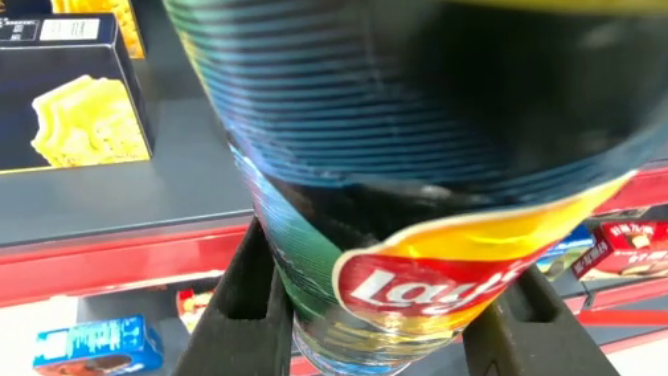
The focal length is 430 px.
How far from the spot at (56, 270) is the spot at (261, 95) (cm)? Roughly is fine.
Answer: The distance is about 31cm.
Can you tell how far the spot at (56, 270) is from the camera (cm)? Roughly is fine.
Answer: Maybe 29cm.
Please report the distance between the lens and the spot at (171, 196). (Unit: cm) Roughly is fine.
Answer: Looks like 32cm.
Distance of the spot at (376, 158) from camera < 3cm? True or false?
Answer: false
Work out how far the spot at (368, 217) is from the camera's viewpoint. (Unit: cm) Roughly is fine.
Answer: About 5cm from the camera.
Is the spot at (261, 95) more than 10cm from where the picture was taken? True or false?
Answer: false
